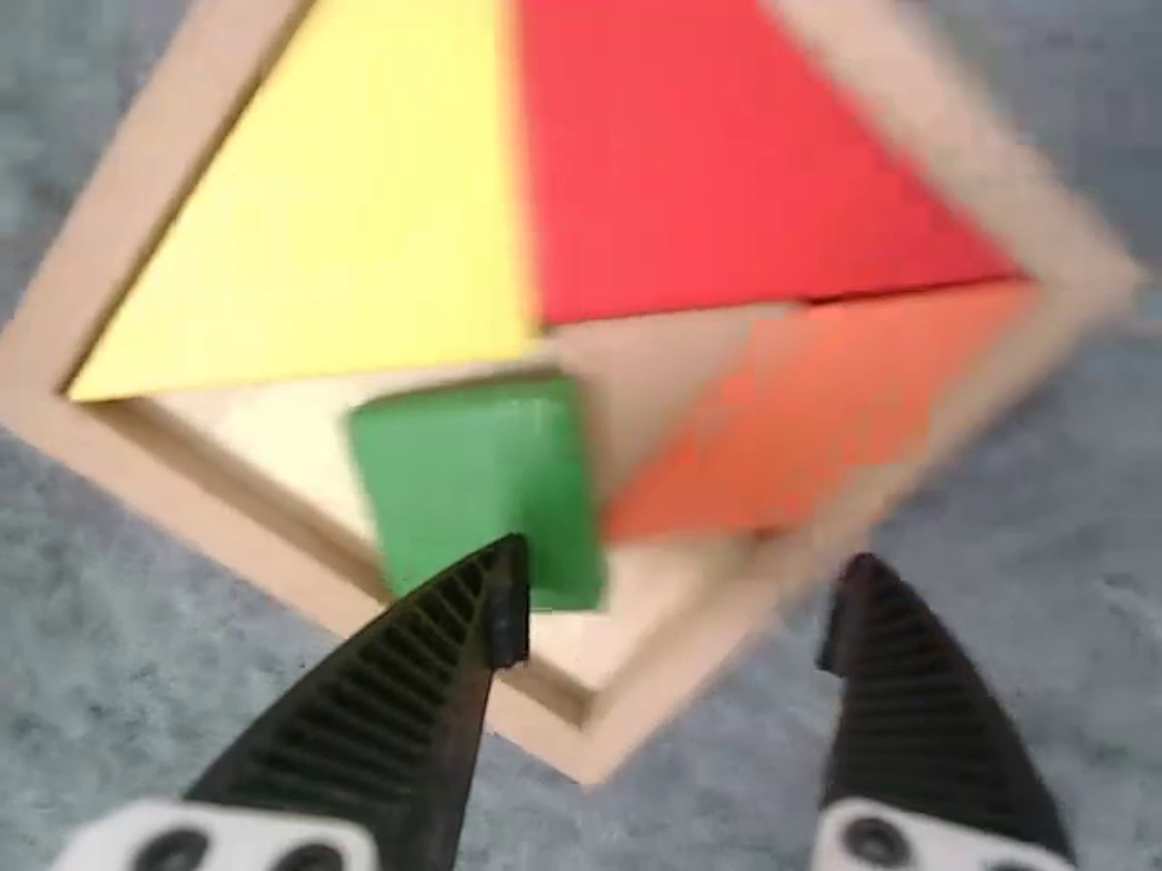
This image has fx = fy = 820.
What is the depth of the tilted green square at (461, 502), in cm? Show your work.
Actual size ≈ 3.6 cm
Edges: (373, 515), (593, 484)
Apparent size = √((593 − 373)² + (515 − 484)²) = 222 px
Distance = focal length × actual size ÷ apparent size = 820 × 3.6 ÷ 222 = 13.3 cm
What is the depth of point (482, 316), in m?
0.119
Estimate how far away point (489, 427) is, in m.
0.122
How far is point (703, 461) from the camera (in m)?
0.128
